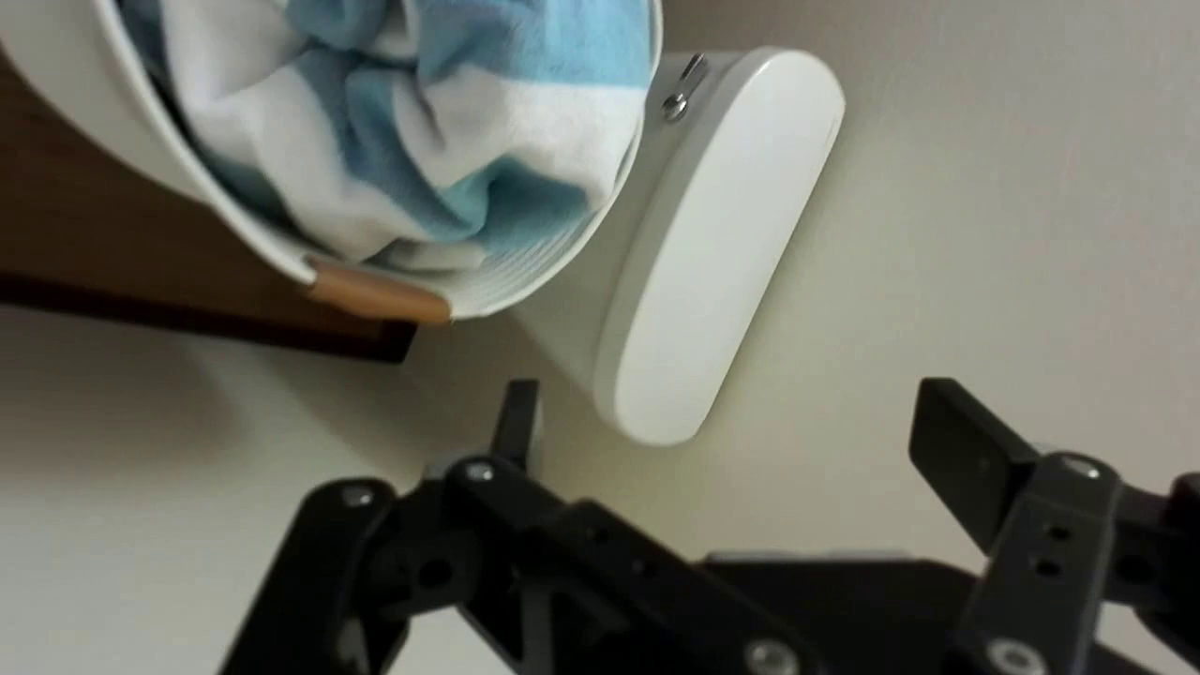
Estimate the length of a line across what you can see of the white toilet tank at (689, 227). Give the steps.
True size: about 43.8 cm
Opposite edges: (591, 394), (795, 51)
Size in pixels = sqrt((795 - 591)^2 + (394 - 51)^2) = 399 px
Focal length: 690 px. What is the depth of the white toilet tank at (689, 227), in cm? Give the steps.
Distance from the camera = focal length * true size / size in pixels = 690 * 43.8 / 399 = 75.7 cm
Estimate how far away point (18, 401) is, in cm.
74.1
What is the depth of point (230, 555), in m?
0.653
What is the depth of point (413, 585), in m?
0.113
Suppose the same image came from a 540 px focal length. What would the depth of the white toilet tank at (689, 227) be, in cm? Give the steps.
Distance from the camera = focal length * true size / size in pixels = 540 * 43.8 / 399 = 59.3 cm
